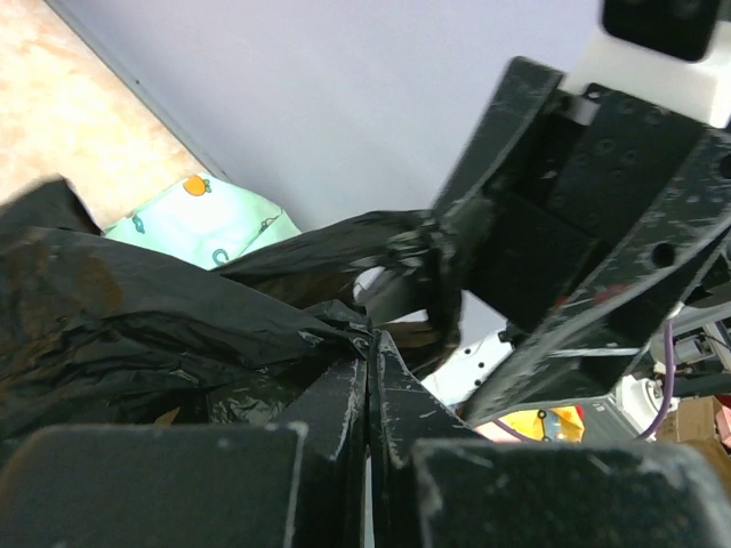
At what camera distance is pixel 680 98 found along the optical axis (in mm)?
171

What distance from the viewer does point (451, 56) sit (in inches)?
24.74

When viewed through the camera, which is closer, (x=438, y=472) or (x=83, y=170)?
(x=438, y=472)

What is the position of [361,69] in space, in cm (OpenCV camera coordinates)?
(-0.6, -28.4, 68.3)

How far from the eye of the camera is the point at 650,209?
15.7 centimetres

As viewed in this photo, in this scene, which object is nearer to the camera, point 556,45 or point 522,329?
point 522,329

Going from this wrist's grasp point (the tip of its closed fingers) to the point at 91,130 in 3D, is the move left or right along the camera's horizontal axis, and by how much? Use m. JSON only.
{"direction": "left", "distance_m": 0.383}

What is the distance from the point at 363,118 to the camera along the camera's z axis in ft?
2.371

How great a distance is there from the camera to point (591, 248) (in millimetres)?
187

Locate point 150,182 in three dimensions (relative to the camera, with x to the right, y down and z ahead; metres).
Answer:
(-0.311, -0.133, 0.713)

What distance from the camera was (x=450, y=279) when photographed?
20.3 centimetres

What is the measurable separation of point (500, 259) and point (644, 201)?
0.060 m

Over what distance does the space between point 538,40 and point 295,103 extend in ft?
1.167

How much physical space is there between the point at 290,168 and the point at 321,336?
28.29 inches

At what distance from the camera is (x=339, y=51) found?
2.235ft

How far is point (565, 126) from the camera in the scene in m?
0.190

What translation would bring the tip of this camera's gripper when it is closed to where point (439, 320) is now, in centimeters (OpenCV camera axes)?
(2.9, 0.0, 5.5)

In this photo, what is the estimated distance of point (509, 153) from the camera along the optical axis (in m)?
0.185

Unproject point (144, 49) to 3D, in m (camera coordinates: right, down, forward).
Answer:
(-0.359, -0.364, 0.798)

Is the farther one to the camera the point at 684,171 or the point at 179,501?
the point at 684,171

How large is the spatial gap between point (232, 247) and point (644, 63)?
25.38 inches

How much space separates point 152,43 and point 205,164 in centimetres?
21.1

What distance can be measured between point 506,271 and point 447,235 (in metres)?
0.042

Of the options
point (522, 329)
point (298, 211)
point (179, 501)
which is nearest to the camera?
point (179, 501)

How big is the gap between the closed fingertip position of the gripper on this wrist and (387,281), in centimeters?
3.2

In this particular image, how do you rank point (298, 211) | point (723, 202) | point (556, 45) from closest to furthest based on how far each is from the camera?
point (723, 202) → point (556, 45) → point (298, 211)

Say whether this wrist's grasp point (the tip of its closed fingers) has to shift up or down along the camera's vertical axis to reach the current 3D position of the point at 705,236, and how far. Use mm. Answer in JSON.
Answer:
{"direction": "up", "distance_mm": 31}
